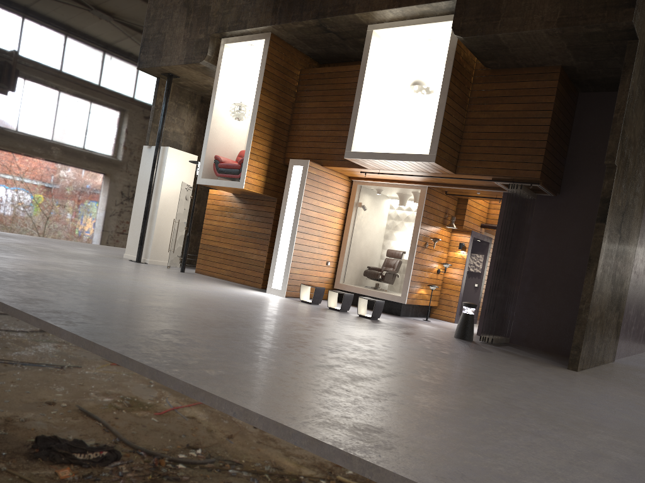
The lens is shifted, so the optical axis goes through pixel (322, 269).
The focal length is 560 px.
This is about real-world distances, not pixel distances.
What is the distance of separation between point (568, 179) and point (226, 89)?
8026 millimetres

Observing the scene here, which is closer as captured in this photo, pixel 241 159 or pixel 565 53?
pixel 565 53

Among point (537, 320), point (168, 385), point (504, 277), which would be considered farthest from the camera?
point (537, 320)

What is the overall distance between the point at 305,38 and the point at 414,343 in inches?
299

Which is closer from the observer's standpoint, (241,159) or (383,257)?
(241,159)

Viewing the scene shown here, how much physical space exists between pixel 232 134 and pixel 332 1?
4219 millimetres

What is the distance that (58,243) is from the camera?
55.2 ft

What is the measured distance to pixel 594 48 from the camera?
887cm

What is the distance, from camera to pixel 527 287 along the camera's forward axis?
11120mm

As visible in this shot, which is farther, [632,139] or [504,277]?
[504,277]

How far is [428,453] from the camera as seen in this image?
3.40 metres

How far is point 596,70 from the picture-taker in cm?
969

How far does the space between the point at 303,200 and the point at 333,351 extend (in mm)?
6381

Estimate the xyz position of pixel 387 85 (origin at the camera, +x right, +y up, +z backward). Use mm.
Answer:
(1356, 3873, -11716)

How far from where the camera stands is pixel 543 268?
10965 mm

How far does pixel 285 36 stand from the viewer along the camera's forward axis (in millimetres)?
12499

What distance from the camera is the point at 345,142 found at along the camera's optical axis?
1234 centimetres

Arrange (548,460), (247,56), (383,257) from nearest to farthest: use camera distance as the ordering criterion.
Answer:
(548,460)
(247,56)
(383,257)

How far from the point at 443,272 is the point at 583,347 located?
200 inches

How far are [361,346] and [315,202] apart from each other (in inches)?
237

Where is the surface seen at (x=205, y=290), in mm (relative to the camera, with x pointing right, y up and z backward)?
(-2269, -406, -10835)

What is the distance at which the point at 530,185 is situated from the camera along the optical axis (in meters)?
9.94

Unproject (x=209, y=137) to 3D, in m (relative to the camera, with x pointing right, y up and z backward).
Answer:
(-2.70, 3.16, -13.33)
